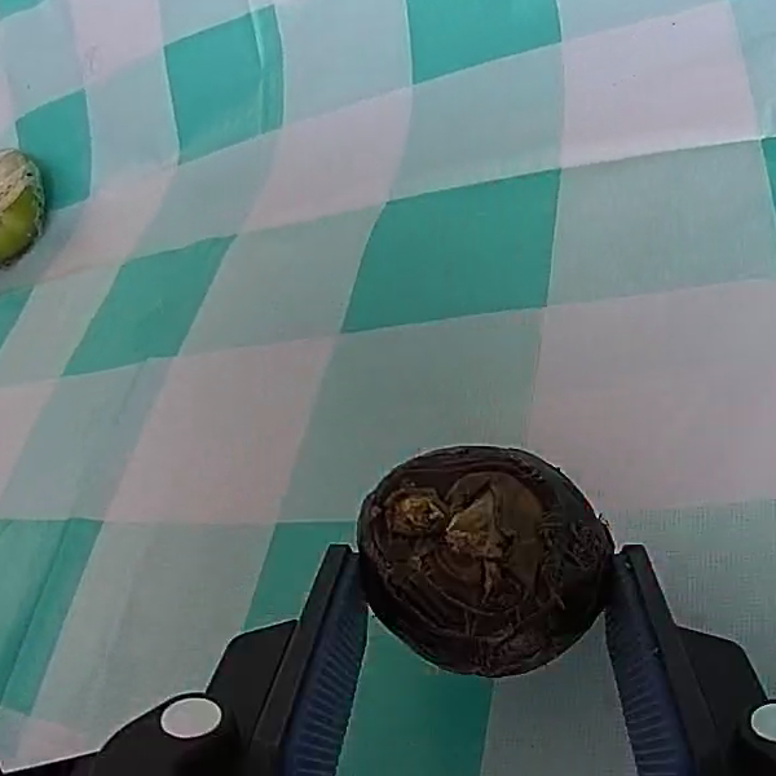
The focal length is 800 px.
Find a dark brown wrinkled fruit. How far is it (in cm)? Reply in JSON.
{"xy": [483, 552], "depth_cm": 10.8}
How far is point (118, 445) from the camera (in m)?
0.209
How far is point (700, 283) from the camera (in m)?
0.177
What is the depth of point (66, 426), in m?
0.224
